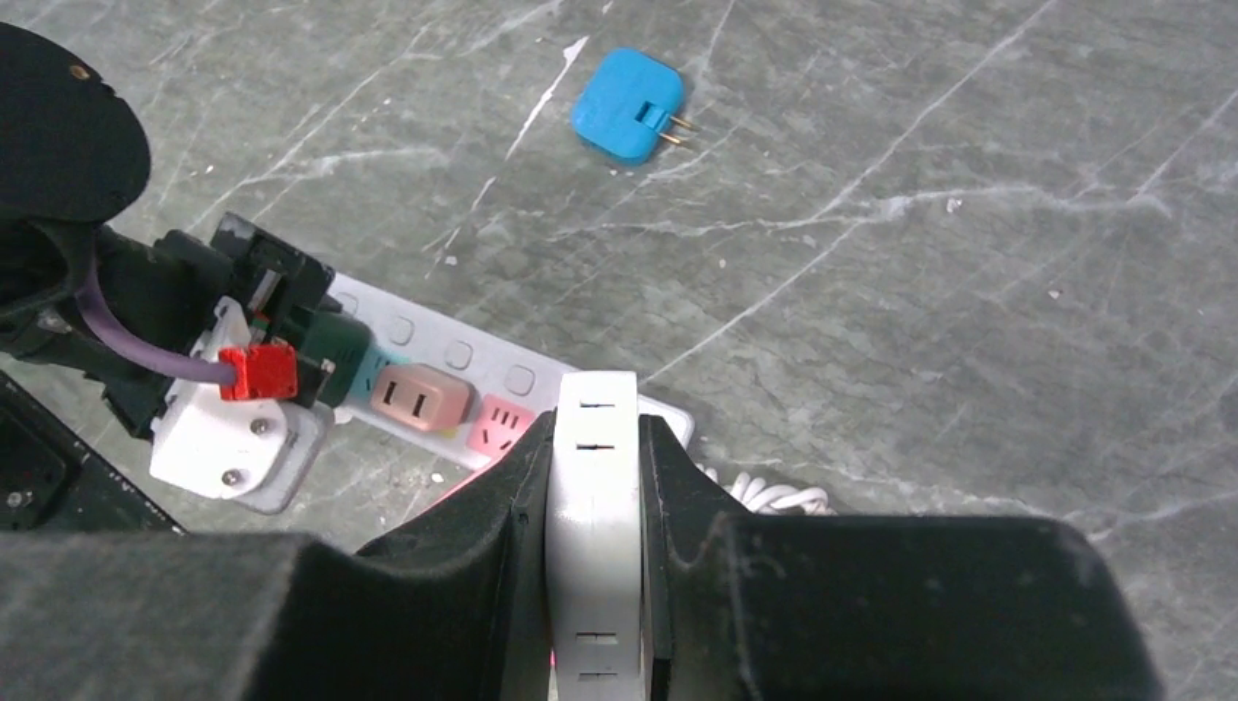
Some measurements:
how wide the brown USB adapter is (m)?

The width across the brown USB adapter works out to 0.033 m.

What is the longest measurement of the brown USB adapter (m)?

At its longest, the brown USB adapter measures roughly 0.049 m.

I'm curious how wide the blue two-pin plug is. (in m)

The blue two-pin plug measures 0.060 m across.

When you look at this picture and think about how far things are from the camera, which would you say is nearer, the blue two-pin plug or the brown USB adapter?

From the camera's viewpoint, the closer of the blue two-pin plug and the brown USB adapter is the brown USB adapter.

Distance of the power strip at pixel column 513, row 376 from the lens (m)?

The power strip at pixel column 513, row 376 is at a depth of 0.375 m.

